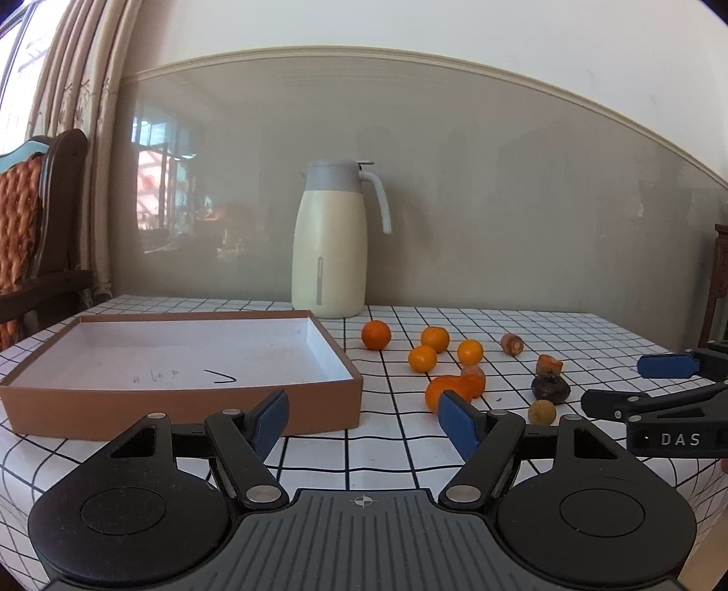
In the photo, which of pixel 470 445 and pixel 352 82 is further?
pixel 352 82

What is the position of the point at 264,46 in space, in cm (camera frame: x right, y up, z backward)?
(-23.1, 62.3, -58.5)

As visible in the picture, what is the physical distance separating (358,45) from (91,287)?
2.784 feet

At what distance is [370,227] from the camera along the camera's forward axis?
692mm

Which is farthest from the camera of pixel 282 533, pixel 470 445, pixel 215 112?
pixel 215 112

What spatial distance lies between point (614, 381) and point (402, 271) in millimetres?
473

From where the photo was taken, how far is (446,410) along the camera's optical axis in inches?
5.10

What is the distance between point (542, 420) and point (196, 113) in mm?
842

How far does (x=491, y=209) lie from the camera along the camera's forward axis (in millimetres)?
694

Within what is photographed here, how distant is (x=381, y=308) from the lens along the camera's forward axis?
2.253 feet

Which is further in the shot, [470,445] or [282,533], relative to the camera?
[470,445]

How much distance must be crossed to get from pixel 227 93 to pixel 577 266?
0.933 m

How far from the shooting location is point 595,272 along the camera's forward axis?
29.13 inches

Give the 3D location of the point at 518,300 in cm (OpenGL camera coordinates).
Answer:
(36.4, 3.3, -74.6)

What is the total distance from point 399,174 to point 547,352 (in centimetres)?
45.3

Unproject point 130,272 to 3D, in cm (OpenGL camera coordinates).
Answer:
(-56.6, 10.2, -68.5)

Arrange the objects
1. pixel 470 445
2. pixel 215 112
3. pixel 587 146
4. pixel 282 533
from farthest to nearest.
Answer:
pixel 587 146 → pixel 215 112 → pixel 470 445 → pixel 282 533

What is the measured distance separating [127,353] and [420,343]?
413 millimetres

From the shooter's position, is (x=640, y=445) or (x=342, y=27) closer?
(x=640, y=445)

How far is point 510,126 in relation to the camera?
64.7 cm

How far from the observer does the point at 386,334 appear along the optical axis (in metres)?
0.454

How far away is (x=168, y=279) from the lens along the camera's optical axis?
2.280 ft

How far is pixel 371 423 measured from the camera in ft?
0.947
